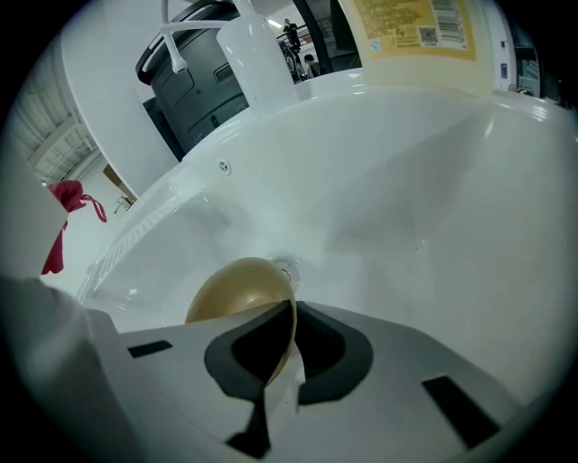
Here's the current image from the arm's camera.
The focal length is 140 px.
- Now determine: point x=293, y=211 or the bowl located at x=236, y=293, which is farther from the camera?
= point x=293, y=211
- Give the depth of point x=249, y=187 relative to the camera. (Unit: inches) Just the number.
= 6.8
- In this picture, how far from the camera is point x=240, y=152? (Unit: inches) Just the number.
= 5.6
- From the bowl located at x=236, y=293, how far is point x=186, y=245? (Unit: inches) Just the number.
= 6.0
